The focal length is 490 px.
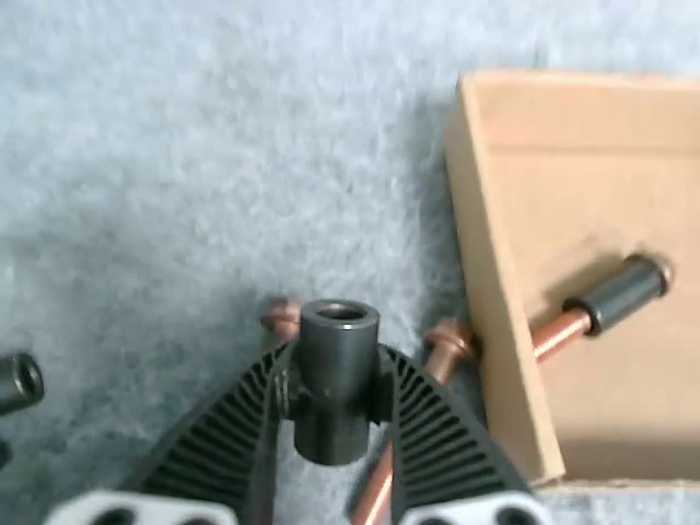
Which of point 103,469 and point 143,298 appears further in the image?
point 143,298

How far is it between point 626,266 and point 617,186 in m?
0.05

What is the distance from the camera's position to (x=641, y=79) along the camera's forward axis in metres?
0.20

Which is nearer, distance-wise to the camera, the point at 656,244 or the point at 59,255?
the point at 59,255

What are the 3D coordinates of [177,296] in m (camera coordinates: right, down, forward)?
(-0.067, 0.012, 0.179)

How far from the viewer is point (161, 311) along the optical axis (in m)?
0.18

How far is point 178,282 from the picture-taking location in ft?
0.60

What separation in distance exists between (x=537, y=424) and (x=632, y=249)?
0.374 ft

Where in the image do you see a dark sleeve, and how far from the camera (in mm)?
[340,326], 108 mm

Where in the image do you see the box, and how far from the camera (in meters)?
(489, 275), 0.159 meters

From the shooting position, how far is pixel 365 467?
0.16 metres

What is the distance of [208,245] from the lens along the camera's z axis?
0.19m

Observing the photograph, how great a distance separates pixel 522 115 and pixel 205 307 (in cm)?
15.1

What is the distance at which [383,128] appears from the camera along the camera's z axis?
0.754 ft

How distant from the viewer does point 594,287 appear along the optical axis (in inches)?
7.24

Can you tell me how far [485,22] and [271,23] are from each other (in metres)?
0.12

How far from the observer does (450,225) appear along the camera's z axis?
205mm

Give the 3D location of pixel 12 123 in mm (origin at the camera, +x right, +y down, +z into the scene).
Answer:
(-150, -60, 211)

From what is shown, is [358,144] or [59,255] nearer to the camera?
[59,255]
